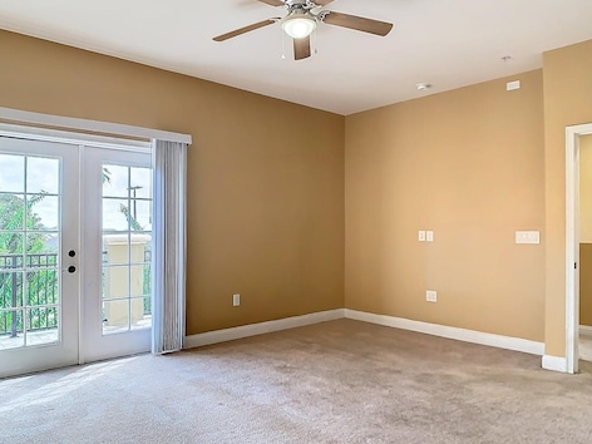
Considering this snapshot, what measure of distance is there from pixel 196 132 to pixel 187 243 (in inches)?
47.7

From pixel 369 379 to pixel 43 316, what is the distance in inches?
115

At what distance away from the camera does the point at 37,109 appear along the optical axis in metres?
3.76

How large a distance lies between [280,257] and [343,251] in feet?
3.92

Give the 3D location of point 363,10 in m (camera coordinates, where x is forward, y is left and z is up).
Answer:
(3.31, -0.50, 1.57)

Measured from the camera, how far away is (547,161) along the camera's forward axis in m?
4.01

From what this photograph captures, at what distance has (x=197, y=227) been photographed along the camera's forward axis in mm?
4763

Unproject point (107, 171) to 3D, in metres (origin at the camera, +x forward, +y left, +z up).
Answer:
(4.26, 1.83, 0.49)

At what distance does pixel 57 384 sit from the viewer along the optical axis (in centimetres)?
351

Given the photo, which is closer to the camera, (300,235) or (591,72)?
(591,72)

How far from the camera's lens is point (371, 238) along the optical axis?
6041 mm

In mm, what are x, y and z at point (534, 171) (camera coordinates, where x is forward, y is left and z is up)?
(4520, -2445, 517)

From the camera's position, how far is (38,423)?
2.80 meters

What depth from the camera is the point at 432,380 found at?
144 inches

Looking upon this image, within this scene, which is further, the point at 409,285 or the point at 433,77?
the point at 409,285

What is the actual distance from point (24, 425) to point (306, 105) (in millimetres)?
4621

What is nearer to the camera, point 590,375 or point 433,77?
point 590,375

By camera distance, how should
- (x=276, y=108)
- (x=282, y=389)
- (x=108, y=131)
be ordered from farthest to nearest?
1. (x=276, y=108)
2. (x=108, y=131)
3. (x=282, y=389)

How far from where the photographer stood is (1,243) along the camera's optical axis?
369 cm

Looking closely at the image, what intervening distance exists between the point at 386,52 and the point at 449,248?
7.94ft

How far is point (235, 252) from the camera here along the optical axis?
16.7ft

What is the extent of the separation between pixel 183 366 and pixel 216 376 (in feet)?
1.45

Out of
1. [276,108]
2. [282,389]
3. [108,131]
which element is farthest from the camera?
[276,108]
